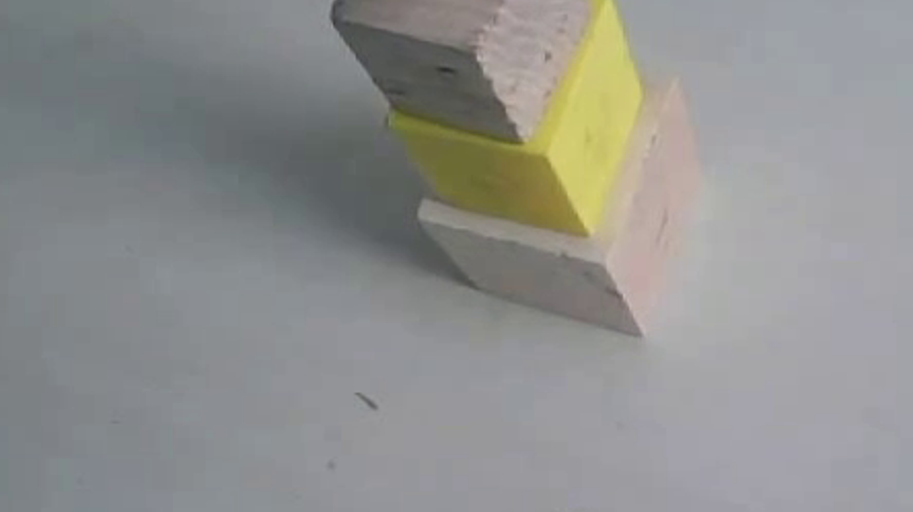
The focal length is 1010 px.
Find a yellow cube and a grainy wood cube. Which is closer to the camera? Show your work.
Yellow cube: pixel (550, 184), depth ≈ 32.5 cm
Grainy wood cube: pixel (473, 56), depth ≈ 26.7 cm
Comparison: 26.7 < 32.5
Closer: grainy wood cube
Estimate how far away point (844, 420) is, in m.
0.393
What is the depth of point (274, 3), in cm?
55.1
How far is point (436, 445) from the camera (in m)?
0.437
